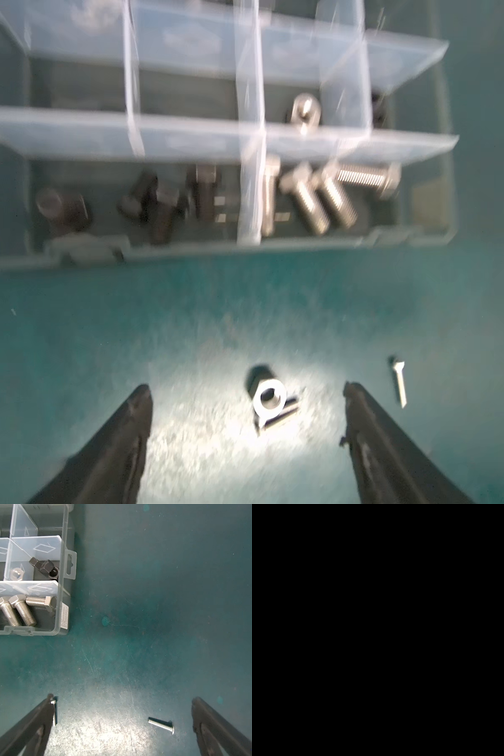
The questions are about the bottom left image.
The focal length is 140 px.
To be in line with the short screw at (161, 724), the fingertips should slide 6.1 cm right.
To be level with the short screw at (161, 724), the gripper must still advance 6.4 cm.
